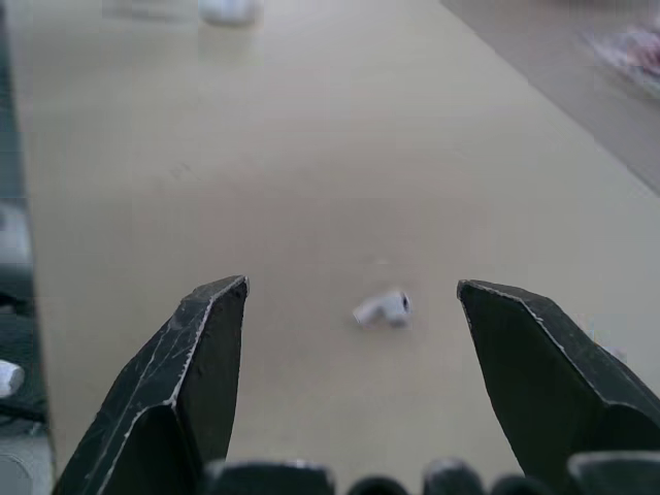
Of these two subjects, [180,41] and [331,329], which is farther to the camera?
[180,41]

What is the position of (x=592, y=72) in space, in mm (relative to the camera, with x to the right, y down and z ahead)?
(225, -152, 343)

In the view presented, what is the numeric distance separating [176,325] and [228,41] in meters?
0.314

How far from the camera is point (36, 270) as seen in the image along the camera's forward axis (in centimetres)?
19.8

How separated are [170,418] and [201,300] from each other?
2.4 centimetres

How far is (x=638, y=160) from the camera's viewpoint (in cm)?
28.6

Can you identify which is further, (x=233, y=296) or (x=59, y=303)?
(x=59, y=303)

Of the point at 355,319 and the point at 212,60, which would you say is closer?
the point at 355,319

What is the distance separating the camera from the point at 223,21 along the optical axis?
0.337m

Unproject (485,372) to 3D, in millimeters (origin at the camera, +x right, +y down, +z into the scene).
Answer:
(35, 28, 92)

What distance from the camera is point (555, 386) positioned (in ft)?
0.217

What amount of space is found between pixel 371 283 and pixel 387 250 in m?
0.023

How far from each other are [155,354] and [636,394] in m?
0.074

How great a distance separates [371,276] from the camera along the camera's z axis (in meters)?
0.212

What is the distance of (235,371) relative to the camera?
0.290ft

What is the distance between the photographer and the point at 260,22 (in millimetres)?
339

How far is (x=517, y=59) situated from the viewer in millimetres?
345

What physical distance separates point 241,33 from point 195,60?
0.050m

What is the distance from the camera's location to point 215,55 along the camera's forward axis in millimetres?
311

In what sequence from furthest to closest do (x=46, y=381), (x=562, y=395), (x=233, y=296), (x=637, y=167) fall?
(x=637, y=167), (x=46, y=381), (x=233, y=296), (x=562, y=395)

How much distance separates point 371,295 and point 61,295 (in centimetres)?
15.2

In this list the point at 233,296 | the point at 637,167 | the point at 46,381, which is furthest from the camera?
the point at 637,167

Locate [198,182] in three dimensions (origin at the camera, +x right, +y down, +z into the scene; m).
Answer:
(-0.080, -0.040, 0.240)
